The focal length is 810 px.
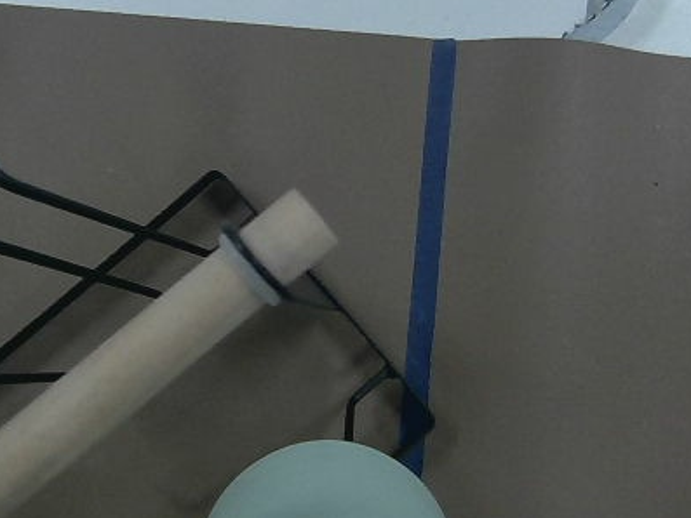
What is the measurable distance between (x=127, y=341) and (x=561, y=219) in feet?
0.732

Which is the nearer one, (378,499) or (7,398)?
(378,499)

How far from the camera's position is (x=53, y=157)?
333 millimetres

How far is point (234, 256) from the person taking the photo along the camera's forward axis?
0.473ft

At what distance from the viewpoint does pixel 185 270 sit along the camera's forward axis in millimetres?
328

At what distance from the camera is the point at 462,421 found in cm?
32.1

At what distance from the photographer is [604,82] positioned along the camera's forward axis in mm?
329

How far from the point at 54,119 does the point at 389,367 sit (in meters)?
0.174

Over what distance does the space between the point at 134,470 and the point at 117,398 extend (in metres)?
0.193

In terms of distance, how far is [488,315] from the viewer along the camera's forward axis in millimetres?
324

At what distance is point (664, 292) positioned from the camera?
323 mm

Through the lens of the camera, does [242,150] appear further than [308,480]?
Yes

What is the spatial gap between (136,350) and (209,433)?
0.616 ft

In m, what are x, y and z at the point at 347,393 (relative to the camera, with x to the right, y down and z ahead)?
(0.001, 0.053, 0.323)

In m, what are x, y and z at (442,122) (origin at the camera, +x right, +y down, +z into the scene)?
(0.040, -0.056, 0.332)

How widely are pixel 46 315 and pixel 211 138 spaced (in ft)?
0.325

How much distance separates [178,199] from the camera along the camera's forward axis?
33.0 centimetres

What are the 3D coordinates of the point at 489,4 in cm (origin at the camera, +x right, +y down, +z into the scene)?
(7.9, -13.9, 43.9)

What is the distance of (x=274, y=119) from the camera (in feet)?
1.090

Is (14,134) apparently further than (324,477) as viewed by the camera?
Yes

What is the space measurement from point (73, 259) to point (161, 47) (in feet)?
0.318
